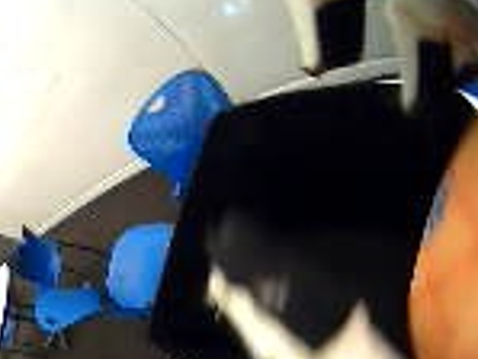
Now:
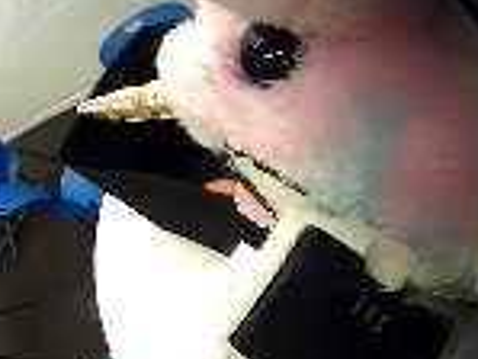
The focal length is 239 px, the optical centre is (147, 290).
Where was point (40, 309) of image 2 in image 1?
out of view
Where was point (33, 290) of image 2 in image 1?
out of view
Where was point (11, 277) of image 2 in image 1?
out of view
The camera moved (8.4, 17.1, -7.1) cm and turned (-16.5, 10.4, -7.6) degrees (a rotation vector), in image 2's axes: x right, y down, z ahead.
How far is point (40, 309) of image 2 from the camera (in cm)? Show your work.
Match in image 1: out of view, so can't triangulate
Depth by eye ≈ 199.9 cm
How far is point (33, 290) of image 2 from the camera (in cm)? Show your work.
Match in image 1: out of view, so can't triangulate
Depth by eye ≈ 208.4 cm
